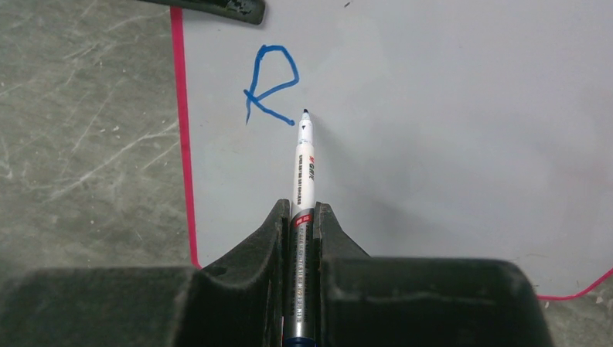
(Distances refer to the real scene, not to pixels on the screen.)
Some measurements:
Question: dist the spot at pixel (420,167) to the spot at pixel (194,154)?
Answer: 16.1 cm

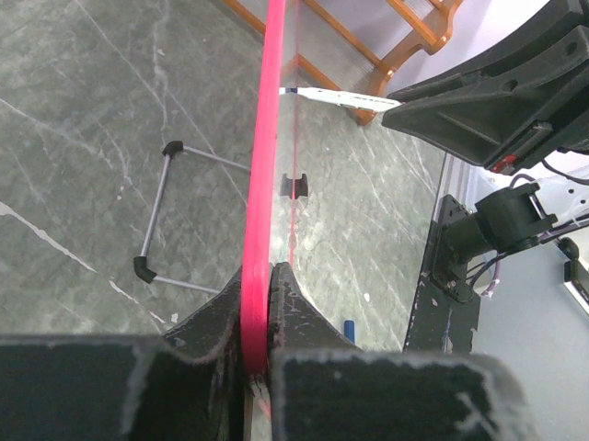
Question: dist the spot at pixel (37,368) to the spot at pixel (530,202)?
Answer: 60.0 cm

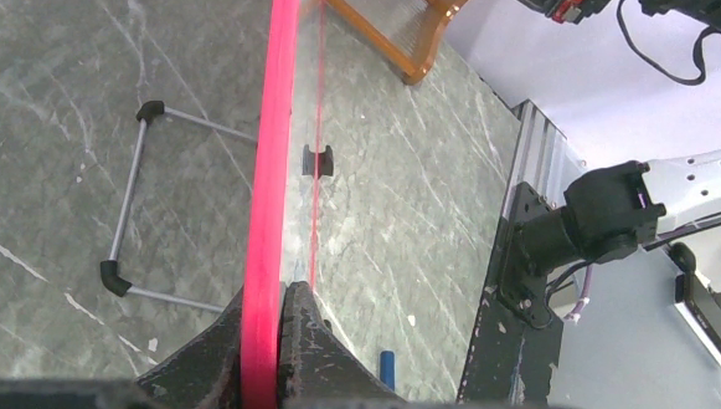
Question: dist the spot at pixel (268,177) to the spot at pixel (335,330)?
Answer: 34.6 cm

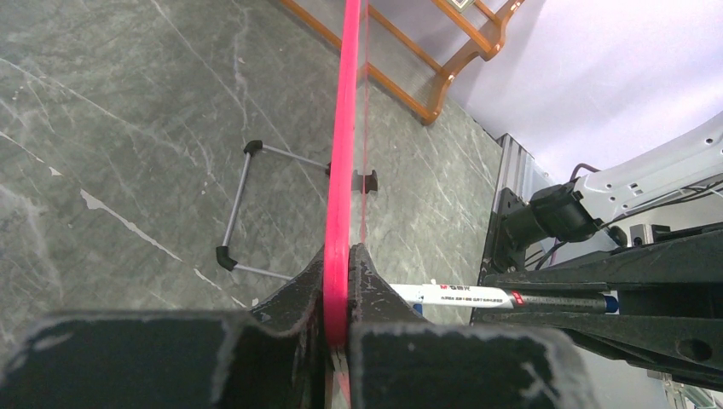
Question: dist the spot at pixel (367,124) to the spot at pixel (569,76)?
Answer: 44.5 cm

